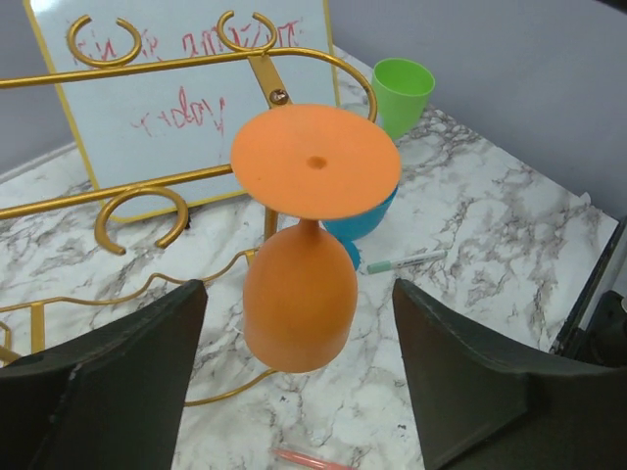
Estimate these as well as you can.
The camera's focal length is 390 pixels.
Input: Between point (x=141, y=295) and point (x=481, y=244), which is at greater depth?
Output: Point (x=481, y=244) is further away.
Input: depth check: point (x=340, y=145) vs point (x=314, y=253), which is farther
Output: Point (x=314, y=253) is the farther one.
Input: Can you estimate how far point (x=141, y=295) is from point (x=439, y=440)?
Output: Approximately 45.4 cm.
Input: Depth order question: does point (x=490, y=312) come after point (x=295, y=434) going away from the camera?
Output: yes
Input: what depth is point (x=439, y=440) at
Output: Depth: 9.6 cm.
